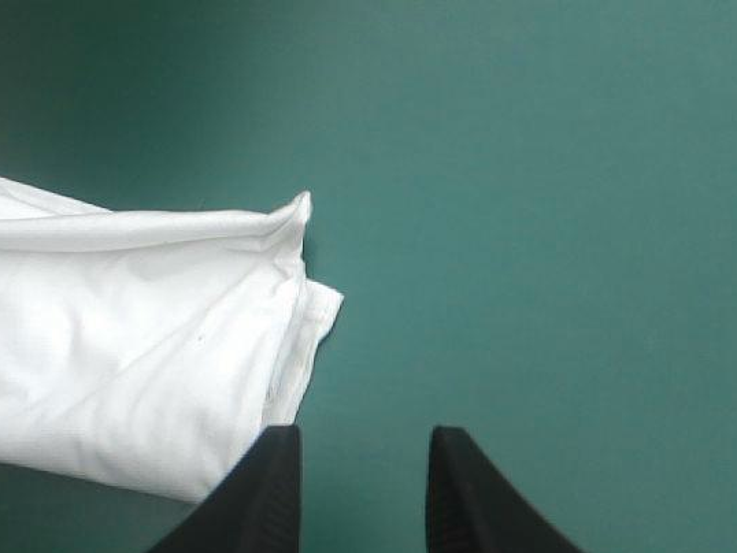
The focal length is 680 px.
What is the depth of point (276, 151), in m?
0.407
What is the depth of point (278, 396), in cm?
36.1
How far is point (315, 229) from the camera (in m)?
0.393
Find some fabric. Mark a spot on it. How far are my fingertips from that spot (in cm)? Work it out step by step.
Where the fingertips would meet: pixel (365, 474), depth ≈ 12.2 cm
Fabric: pixel (110, 348), depth ≈ 36.2 cm
Ahead = object depth - fingertip depth = 36.2 - 12.2 = 24.0 cm
Right of the fingertips ≈ -13.3 cm
Down from the fingertips ≈ -0.5 cm
Distance = √(ahead² + right² + down²) = √(24.0² + (-13.3)² + (-0.5)²) = 27.4 cm
